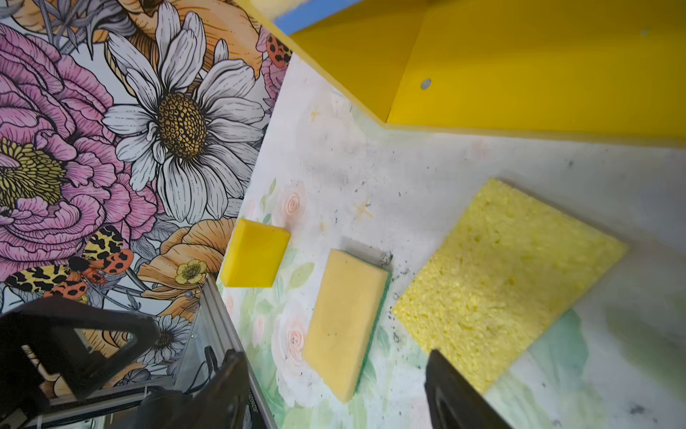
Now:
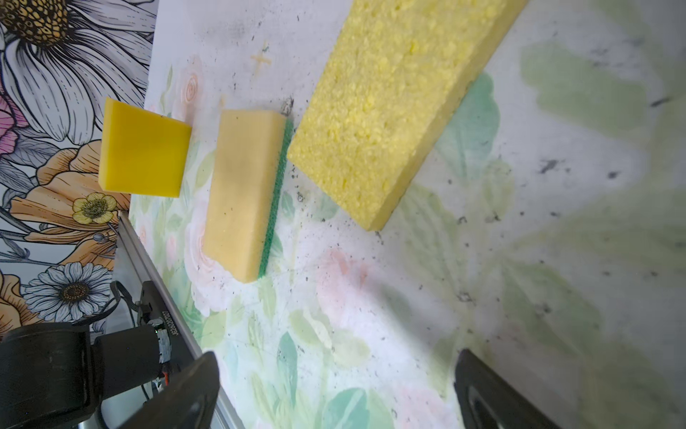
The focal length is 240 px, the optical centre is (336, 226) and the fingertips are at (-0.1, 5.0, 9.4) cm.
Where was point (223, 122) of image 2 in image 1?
[332, 259]
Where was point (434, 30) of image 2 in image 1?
[531, 275]
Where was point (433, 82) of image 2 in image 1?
[531, 314]
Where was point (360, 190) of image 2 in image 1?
[463, 369]
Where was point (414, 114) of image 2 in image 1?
[514, 332]
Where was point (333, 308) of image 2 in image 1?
out of view
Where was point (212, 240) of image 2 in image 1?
[312, 351]
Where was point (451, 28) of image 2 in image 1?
[546, 281]
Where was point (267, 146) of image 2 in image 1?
[373, 295]
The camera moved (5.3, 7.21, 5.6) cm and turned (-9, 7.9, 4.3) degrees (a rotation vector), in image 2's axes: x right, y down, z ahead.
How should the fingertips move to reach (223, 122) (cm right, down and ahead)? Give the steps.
In image 1: (332, 259)
Lens distortion: small, but non-square pixels can throw off triangulation
Depth ≈ 19.5 cm
Right of the camera ≈ -9.2 cm
Down from the camera ≈ -7.9 cm
From the fingertips = (right, down, depth) − fingertips = (-9.2, -7.9, 19.5) − (-0.1, 5.0, 9.4) = (-9.1, -12.9, 10.1) cm
Between the fingers? no
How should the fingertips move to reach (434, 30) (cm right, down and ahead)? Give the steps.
In image 1: (531, 275)
Lens distortion: small, but non-square pixels can throw off triangulation
Depth ≈ 10.0 cm
Right of the camera ≈ 4.1 cm
Down from the camera ≈ -7.7 cm
From the fingertips = (right, down, depth) − fingertips = (4.1, -7.7, 10.0) − (-0.1, 5.0, 9.4) = (4.2, -12.7, 0.6) cm
Between the fingers? no
